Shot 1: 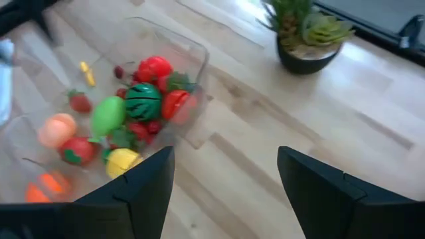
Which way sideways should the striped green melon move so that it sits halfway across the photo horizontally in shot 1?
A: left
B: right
B
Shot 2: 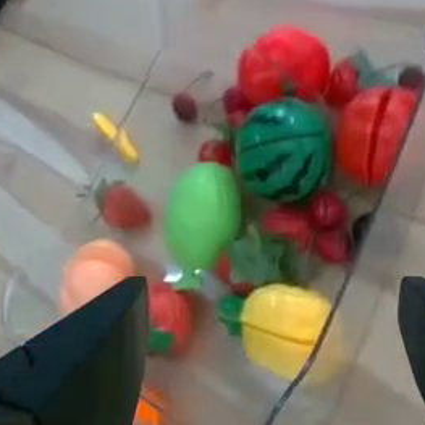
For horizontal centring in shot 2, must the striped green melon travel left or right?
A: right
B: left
B
